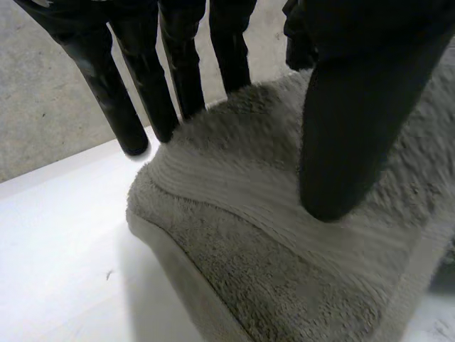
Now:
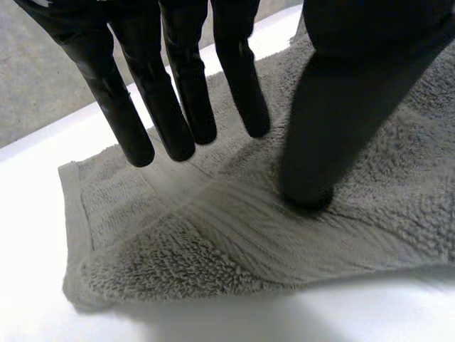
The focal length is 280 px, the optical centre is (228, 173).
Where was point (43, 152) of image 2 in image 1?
[74, 179]
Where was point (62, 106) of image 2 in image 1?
[105, 132]
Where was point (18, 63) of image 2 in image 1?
[72, 89]
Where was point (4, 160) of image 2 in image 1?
[40, 181]
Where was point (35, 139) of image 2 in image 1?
[73, 163]
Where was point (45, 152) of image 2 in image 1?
[76, 181]
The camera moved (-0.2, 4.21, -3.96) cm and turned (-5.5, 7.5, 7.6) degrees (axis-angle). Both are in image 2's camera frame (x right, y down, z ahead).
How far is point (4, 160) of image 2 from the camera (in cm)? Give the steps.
In image 1: (40, 181)
Lens distortion: small
Without the rotation = (40, 181) rotated by (5.5, -7.5, -7.6) degrees = (-17, 184)
Parallax in y = 184 − 160 = 24 px
Pixels from centre = 184 − 173 = 11 px
Depth = (focal length × move down − pixels from centre × move ahead) ÷ parallax = (280 × 4.21 − 11 × (-3.96)) ÷ 24 = (1178.8 − (-43.56)) ÷ 24 = 1222.36 ÷ 24 = 50.9 cm
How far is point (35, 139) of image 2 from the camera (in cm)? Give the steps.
In image 1: (73, 163)
Lens distortion: small
Without the rotation = (73, 163) rotated by (5.5, -7.5, -7.6) degrees = (18, 159)
Parallax in y = 159 − 139 = 20 px
Pixels from centre = 159 − 173 = -14 px
Depth = (focal length × move down − pixels from centre × move ahead) ÷ parallax = (280 × 4.21 − (-14) × (-3.96)) ÷ 20 = (1178.8 − 55.44) ÷ 20 = 1123.36 ÷ 20 = 56.2 cm
